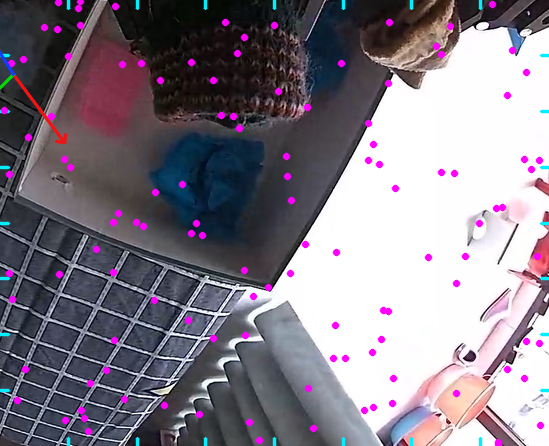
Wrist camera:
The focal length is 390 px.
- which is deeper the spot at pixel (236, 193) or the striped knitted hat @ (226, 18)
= spot at pixel (236, 193)
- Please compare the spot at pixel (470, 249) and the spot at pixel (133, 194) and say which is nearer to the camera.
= spot at pixel (133, 194)
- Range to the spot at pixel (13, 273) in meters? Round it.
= 0.33
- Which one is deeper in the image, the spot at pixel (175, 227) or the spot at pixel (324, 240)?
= spot at pixel (324, 240)
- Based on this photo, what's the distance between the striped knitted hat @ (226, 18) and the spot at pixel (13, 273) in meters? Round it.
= 0.36
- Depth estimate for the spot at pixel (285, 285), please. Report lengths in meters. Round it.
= 1.22
